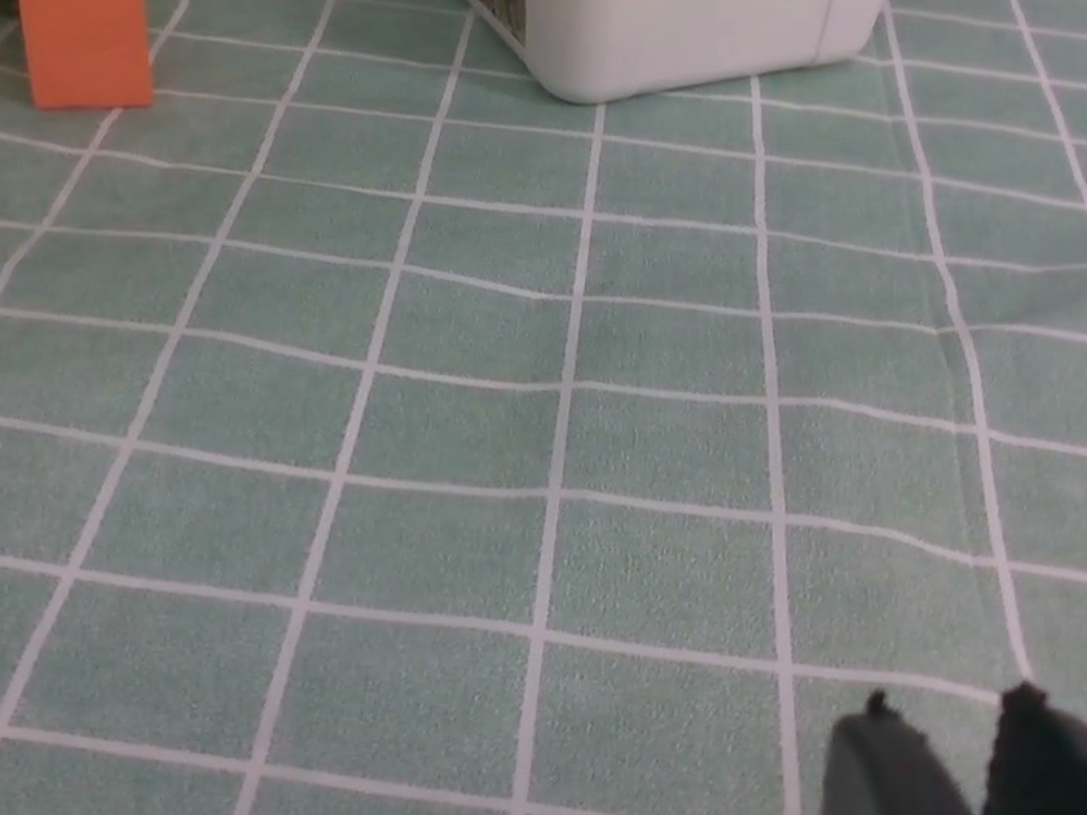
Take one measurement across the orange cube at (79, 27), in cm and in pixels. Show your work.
Actual span ~ 3.5 cm
Edge pixels: (24, 32), (145, 22)
Span in pixels = sqrt((145 - 24)**2 + (32 - 22)**2) = 121 px
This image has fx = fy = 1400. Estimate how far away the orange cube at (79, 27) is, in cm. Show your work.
Depth = focal length * actual span / span in pixels = 1400 * 3.5 / 121 = 40.5 cm
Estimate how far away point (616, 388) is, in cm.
33.7
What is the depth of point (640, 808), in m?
0.25
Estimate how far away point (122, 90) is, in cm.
42.2
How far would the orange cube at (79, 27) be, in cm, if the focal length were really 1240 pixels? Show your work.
Depth = focal length * actual span / span in pixels = 1240 * 3.5 / 121 = 35.9 cm
